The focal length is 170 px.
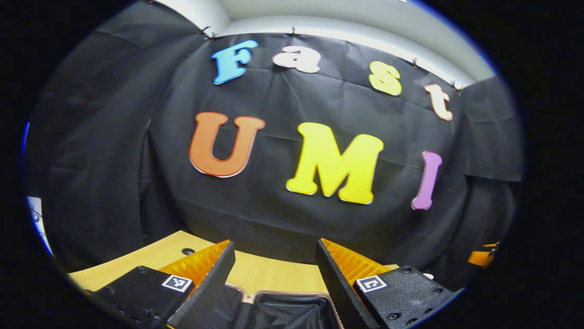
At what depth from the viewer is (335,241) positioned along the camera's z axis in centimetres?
53.9

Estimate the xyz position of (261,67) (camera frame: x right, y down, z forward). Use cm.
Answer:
(-13.0, -51.2, 63.6)

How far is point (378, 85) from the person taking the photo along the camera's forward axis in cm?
60.0

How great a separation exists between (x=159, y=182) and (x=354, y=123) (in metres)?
0.851

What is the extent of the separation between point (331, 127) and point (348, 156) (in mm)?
135

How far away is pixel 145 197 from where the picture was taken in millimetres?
522

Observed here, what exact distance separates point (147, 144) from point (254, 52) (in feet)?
2.367

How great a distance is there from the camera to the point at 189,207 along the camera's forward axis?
559mm

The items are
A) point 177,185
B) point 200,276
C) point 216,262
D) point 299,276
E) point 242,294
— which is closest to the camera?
point 200,276

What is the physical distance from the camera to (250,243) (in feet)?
1.811

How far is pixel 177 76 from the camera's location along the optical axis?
56.6 cm

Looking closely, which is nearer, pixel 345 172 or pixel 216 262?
pixel 216 262

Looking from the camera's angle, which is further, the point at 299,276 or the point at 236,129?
the point at 236,129

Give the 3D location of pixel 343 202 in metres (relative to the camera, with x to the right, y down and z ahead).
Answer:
(0.182, 0.149, 0.550)

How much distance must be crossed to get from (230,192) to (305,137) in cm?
34.8

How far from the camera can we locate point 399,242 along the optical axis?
51.9 cm

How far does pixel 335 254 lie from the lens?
0.347ft

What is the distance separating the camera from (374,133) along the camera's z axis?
22.31 inches

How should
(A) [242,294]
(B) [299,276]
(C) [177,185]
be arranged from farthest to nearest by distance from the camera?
1. (C) [177,185]
2. (B) [299,276]
3. (A) [242,294]

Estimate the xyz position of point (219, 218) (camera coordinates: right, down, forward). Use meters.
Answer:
(-0.273, 0.234, 0.558)

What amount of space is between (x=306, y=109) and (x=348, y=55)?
441 millimetres

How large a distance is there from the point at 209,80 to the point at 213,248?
0.812 m

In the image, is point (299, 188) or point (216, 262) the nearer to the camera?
point (216, 262)
